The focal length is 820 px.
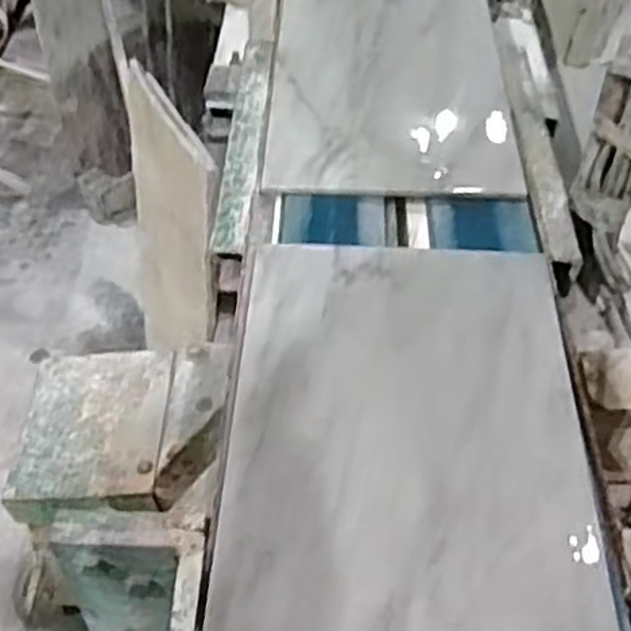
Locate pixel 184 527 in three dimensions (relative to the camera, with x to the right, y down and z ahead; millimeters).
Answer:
(-114, 184, 698)

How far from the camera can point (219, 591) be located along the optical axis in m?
0.61

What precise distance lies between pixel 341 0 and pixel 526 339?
67.9 centimetres

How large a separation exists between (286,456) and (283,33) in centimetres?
70.4

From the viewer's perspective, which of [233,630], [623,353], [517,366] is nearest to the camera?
[233,630]

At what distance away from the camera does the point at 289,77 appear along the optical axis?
109.6 centimetres

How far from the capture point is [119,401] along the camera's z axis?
3.921ft

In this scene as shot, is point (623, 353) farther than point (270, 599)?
Yes

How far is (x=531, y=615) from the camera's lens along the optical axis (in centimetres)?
59.4

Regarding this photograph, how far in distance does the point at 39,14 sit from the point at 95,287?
1.892 feet

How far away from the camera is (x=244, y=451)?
692mm

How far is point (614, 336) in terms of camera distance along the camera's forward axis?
1.00 metres

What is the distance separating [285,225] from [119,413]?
435mm

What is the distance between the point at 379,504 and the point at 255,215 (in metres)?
0.39

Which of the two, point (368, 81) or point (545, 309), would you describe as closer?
point (545, 309)

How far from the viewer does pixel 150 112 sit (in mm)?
1192

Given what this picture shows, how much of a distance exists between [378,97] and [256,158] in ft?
0.63

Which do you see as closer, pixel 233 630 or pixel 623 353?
pixel 233 630

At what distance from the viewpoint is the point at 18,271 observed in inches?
72.43

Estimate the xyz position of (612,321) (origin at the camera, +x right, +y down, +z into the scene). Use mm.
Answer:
(362, 10, 1014)

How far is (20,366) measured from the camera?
167.4 cm

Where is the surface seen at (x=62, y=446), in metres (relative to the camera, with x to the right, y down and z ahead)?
(-0.357, 0.187, 1.147)

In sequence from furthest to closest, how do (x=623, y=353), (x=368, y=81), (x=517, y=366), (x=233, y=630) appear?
(x=368, y=81)
(x=623, y=353)
(x=517, y=366)
(x=233, y=630)
